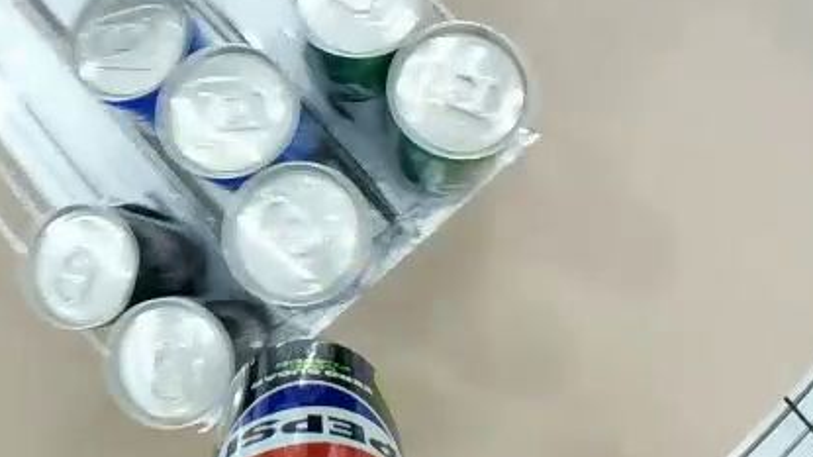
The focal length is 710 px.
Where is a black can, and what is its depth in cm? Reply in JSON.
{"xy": [108, 259], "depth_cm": 27.7}
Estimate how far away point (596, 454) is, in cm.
38.0
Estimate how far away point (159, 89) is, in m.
0.260
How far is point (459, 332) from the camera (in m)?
0.386
